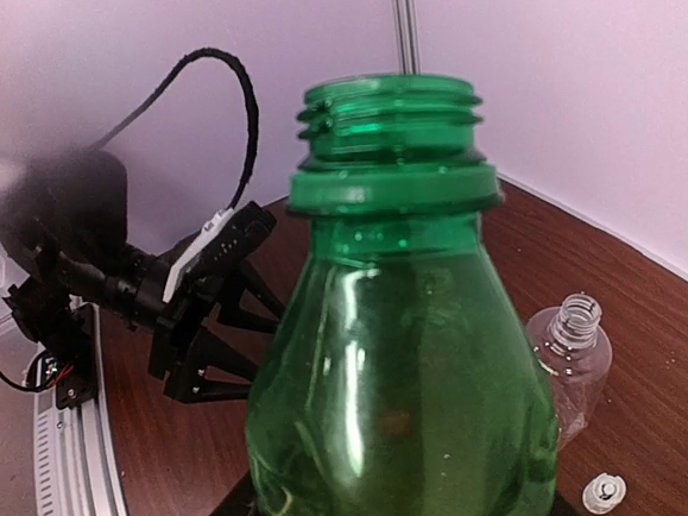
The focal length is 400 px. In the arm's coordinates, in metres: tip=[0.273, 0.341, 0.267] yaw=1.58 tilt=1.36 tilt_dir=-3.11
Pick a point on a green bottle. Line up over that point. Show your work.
Green bottle: pixel (402, 413)
Spot straight below the gripper: (392, 461)
Offset right in the image ~ 0.007 m
Offset up in the image ~ -0.015 m (measured in the arm's xy plane; from this camera angle, the point appears above the landing spot)
Image right, in the arm's axes = (cos(yaw), sin(yaw)) = (cos(1.58), sin(1.58)) = (-0.009, 1.000)
Image up, in the arm's axes = (-sin(yaw), cos(yaw)) = (-1.000, -0.009)
Move = offset right * image right + offset up * image up = 0.007 * (-0.009, 1.000) + (-0.015) * (-1.000, -0.009) = (0.015, 0.007) m
Target = tip + move = (0.273, 0.341) + (0.015, 0.007) = (0.288, 0.348) m
Distance to move = sqrt(0.015**2 + 0.007**2) = 0.017 m
Lined up before the move (within 0.02 m)? 0.017 < 0.02, so yes
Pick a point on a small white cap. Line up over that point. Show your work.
Small white cap: pixel (606, 491)
Spot straight below the gripper: (392, 461)
Offset right in the image ~ 0.151 m
Offset up in the image ~ 0.045 m (measured in the arm's xy plane; from this camera angle, the point appears below the landing spot)
Image right, in the arm's axes = (cos(yaw), sin(yaw)) = (cos(1.58), sin(1.58)) = (-0.009, 1.000)
Image up, in the arm's axes = (-sin(yaw), cos(yaw)) = (-1.000, -0.009)
Move = offset right * image right + offset up * image up = 0.151 * (-0.009, 1.000) + 0.045 * (-1.000, -0.009) = (-0.046, 0.151) m
Target = tip + move = (0.273, 0.341) + (-0.046, 0.151) = (0.227, 0.492) m
Distance to move = sqrt((-0.046)**2 + 0.151**2) = 0.158 m
Lined up before the move (within 0.02 m)? 0.158 >= 0.02, so no
